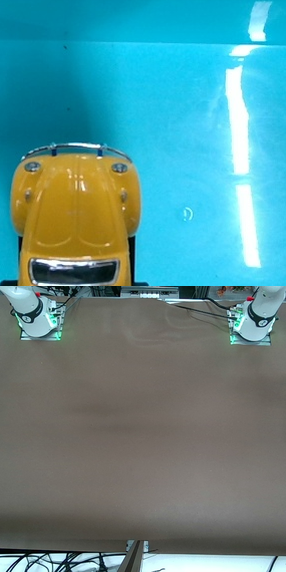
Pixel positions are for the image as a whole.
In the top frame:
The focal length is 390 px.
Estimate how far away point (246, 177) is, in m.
0.244
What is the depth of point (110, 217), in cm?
13.7
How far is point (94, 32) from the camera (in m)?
0.219
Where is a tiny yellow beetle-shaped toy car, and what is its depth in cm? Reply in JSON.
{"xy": [72, 277], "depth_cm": 13.2}
